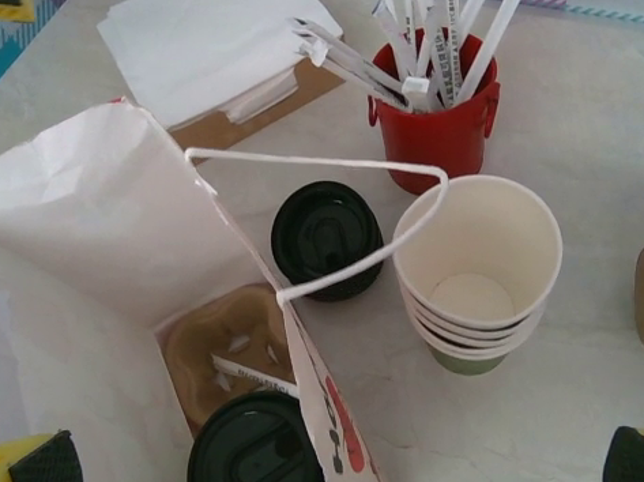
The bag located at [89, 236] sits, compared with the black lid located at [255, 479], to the left in the photo.
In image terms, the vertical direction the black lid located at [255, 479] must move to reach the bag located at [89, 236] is up.
